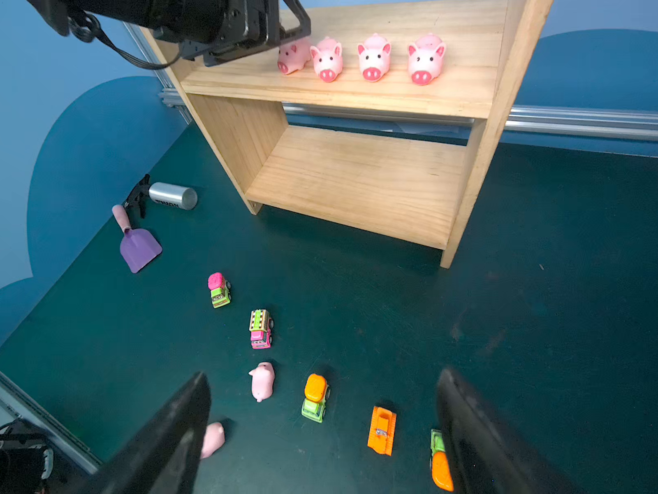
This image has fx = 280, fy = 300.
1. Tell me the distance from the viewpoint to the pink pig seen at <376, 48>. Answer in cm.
Roughly 26.7 cm from the viewpoint.
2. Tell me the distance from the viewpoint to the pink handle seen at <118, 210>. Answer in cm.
Roughly 65.2 cm from the viewpoint.
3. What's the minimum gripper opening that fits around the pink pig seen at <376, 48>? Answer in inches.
Maybe 1.2 in.
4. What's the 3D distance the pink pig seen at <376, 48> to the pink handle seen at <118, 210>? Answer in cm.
Just about 66.3 cm.
